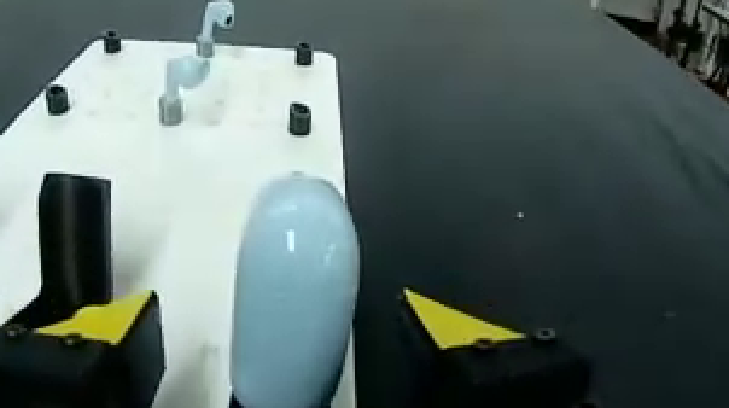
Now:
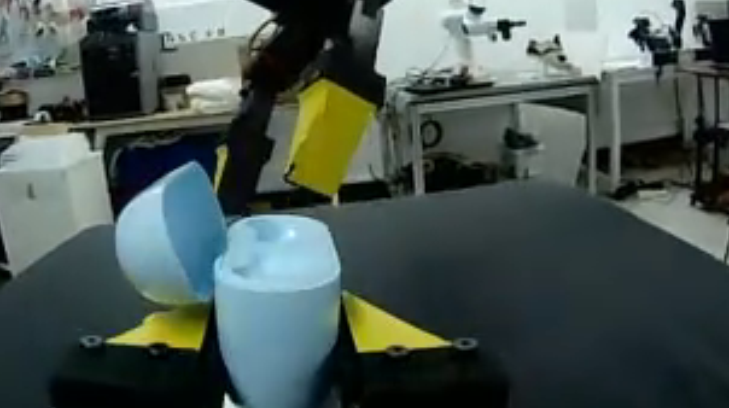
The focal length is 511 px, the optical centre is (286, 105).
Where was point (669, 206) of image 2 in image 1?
hidden
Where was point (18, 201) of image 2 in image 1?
out of view
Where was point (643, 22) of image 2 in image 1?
out of view
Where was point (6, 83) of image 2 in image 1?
out of view
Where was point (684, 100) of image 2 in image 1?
out of view
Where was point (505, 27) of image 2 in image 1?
out of view
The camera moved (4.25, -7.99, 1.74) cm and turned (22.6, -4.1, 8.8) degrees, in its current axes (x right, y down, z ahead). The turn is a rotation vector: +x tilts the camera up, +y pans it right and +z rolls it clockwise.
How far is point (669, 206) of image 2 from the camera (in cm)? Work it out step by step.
In image 1: hidden, so can't triangulate
Estimated depth: about 217.3 cm
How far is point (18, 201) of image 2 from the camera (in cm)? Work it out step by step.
In image 1: out of view, so can't triangulate
Estimated depth: about 203.5 cm
